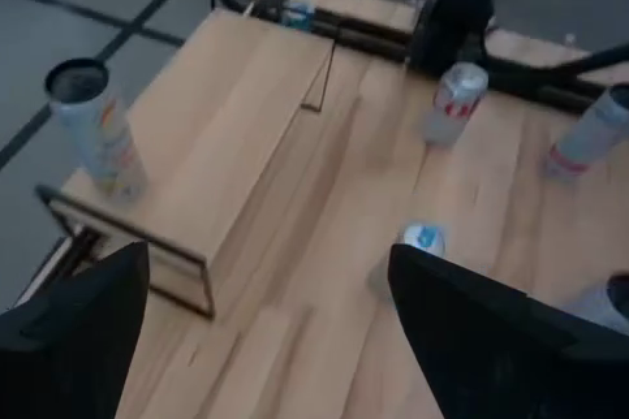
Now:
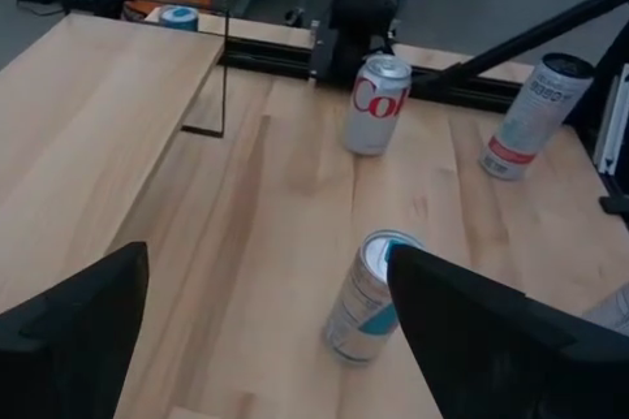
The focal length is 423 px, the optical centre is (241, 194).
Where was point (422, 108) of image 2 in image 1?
[503, 102]
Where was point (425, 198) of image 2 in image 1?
[478, 188]
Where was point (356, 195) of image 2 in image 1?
[419, 178]
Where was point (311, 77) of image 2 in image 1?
[405, 62]
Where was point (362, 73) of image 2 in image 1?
[444, 79]
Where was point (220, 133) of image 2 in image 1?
[318, 109]
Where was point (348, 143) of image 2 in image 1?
[423, 132]
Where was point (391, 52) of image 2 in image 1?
[483, 49]
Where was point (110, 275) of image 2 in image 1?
on the gripper
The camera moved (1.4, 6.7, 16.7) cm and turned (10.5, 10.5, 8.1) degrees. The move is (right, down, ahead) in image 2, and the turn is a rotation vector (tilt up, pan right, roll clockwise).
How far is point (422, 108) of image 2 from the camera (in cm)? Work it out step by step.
Match in image 1: (503, 102)
Lens distortion: small
Corrected for the turn = (503, 102) rotated by (-10.5, -10.5, -8.1) degrees = (392, 159)
Shift in y = 159 − 108 = 51 px
Pixels from centre = 159 − 194 = -35 px
Depth = (focal length × move down − pixels from centre × move ahead) ÷ shift = (423 × 6.7 − (-35) × 16.7) ÷ 51 = (2834.1 − (-584.5)) ÷ 51 = 3418.6 ÷ 51 = 67.0 cm
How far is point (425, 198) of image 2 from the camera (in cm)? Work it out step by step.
Match in image 1: (478, 188)
Lens distortion: small
Corrected for the turn = (478, 188) rotated by (-10.5, -10.5, -8.1) degrees = (388, 238)
Shift in y = 238 − 198 = 40 px
Pixels from centre = 238 − 194 = 44 px
Depth = (focal length × move down − pixels from centre × move ahead) ÷ shift = (423 × 6.7 − 44 × 16.7) ÷ 40 = (2834.1 − 734.8) ÷ 40 = 2099.3 ÷ 40 = 52.5 cm
